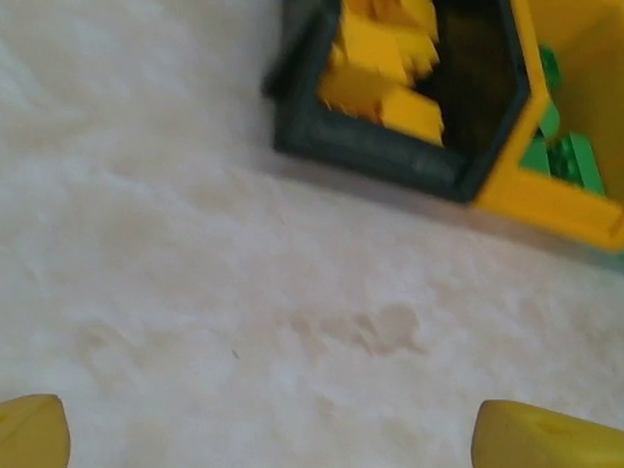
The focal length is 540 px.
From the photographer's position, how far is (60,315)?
0.208m

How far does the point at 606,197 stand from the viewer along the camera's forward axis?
36.2 cm

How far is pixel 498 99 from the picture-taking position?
0.292 m

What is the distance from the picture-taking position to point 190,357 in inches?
8.94

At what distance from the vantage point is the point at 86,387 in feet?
0.664

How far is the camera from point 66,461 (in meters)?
0.093

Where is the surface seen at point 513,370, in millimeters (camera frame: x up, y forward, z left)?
(-77, 313, -113)

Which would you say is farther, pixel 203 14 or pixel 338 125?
pixel 203 14

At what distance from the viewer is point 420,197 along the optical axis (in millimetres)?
332

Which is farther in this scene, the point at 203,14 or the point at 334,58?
the point at 203,14

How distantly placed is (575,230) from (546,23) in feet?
0.533

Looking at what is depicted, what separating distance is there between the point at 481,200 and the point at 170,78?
0.181 metres

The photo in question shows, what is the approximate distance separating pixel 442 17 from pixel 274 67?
0.441ft

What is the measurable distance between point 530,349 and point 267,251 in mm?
171

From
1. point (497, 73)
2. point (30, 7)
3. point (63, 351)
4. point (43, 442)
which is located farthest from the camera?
point (497, 73)

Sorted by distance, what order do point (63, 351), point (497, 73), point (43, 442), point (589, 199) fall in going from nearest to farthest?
point (43, 442) → point (63, 351) → point (497, 73) → point (589, 199)

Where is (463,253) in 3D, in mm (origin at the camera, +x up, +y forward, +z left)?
(-12, 330, -90)

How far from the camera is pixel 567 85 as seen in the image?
411 millimetres

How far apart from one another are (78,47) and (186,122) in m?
0.065

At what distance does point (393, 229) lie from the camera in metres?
0.311

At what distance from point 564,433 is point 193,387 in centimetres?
17.0

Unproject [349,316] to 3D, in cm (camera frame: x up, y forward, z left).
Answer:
(-4.2, 27.4, -1.9)
